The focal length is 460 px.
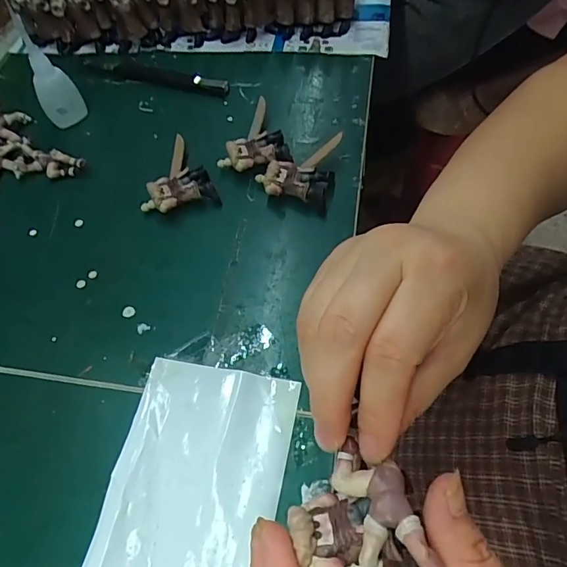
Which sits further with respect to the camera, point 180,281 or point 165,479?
point 180,281

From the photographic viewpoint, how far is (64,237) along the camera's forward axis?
369 mm

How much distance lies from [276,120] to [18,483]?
13.13 inches

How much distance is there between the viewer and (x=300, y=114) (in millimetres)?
421

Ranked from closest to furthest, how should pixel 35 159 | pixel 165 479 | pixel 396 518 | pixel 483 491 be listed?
pixel 396 518, pixel 165 479, pixel 483 491, pixel 35 159

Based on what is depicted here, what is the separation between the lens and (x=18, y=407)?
299 millimetres

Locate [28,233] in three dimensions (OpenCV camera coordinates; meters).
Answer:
(-0.209, -0.041, 0.375)

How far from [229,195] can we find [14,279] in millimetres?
179

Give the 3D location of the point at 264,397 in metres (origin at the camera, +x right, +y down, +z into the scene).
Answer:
(-0.012, 0.072, 0.289)

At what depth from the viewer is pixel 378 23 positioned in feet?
1.569

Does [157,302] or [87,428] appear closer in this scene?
[87,428]

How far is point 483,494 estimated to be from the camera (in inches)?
11.90

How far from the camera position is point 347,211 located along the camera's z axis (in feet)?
1.196

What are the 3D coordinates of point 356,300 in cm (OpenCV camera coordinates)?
(2.7, 0.6, 16.6)

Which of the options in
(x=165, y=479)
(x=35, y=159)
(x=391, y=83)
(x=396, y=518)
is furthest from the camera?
(x=391, y=83)

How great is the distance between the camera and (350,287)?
0.172 meters

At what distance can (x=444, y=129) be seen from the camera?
781 mm

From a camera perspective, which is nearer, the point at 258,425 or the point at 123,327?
the point at 258,425

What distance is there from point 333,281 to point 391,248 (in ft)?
0.090

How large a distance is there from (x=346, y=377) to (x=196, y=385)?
158 mm

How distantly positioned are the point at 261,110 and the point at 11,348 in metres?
0.279

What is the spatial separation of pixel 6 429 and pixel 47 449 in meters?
0.032

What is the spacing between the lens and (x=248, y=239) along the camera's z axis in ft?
1.155
